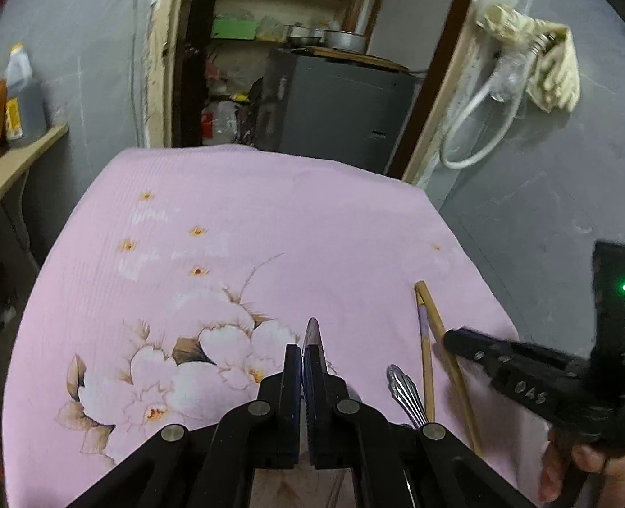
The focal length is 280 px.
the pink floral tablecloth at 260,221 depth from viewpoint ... 26 cm
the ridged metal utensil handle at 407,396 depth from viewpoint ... 17 cm
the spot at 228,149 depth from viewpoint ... 35 cm
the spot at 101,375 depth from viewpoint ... 13 cm
